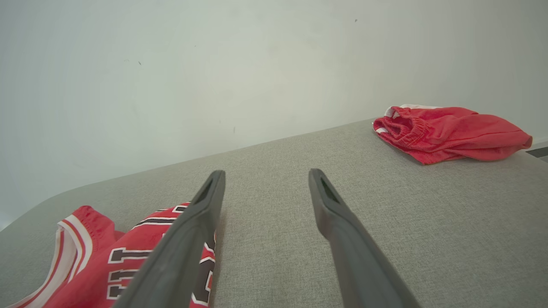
As far as I can tell, the surface at (317,141) is 41.1 centimeters from the camera.
Out of the surface at (430,191) and the surface at (380,43), the one further from the camera is the surface at (380,43).
The camera sees the surface at (415,72) at a depth of 55.9 centimeters.
Given the surface at (249,213) and the surface at (373,69), the farther one from the lens is the surface at (373,69).
The distance from the camera to the surface at (294,193) is 28.6 centimeters.
